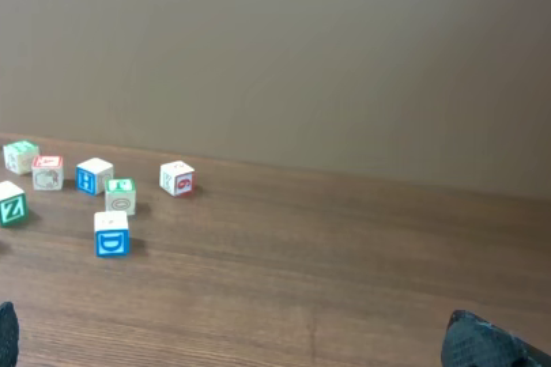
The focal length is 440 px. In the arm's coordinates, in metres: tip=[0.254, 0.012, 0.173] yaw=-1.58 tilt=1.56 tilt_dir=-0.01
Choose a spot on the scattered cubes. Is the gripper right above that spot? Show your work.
Scattered cubes: at (112, 233)
Where the gripper would land: below the image
Gap right in the image ≈ -0.089 m
Gap up in the image ≈ 0.263 m
Image right, in the arm's axes = (cos(yaw), sin(yaw)) = (cos(-1.58), sin(-1.58)) = (-0.009, -1.000)
Image up, in the arm's axes = (-sin(yaw), cos(yaw)) = (1.000, -0.009)
Move = gap right × image right + gap up × image up = -0.089 × (-0.009, -1.000) + 0.263 × (1.000, -0.009) = (0.264, 0.087) m
New position = tip + move = (0.254, 0.012) + (0.264, 0.087) = (0.518, 0.099) m
Length of the move = √(0.264² + 0.087²) = 0.278 m
Lined up (within 0.02 m)? 0.278 ≥ 0.02, so no
